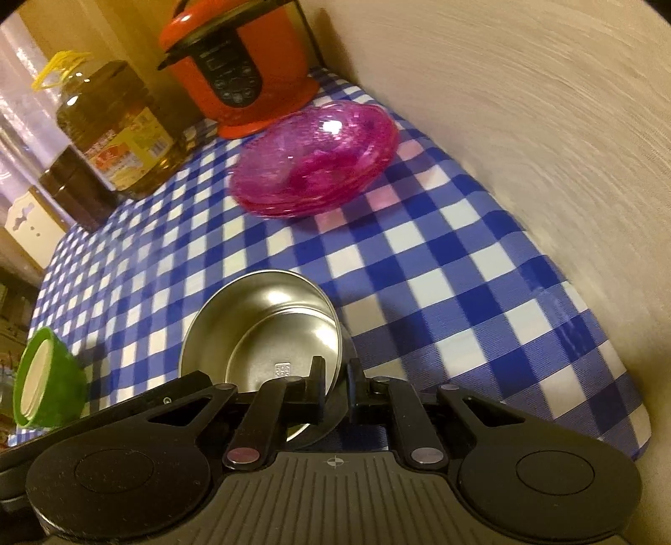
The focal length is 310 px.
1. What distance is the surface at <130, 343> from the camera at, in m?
0.320
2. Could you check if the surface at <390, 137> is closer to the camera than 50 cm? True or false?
true
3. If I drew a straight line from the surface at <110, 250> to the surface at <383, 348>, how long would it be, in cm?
51.3
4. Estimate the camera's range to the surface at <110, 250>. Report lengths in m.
0.462
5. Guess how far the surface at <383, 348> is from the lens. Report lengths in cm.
22.0
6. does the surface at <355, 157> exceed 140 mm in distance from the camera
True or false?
true
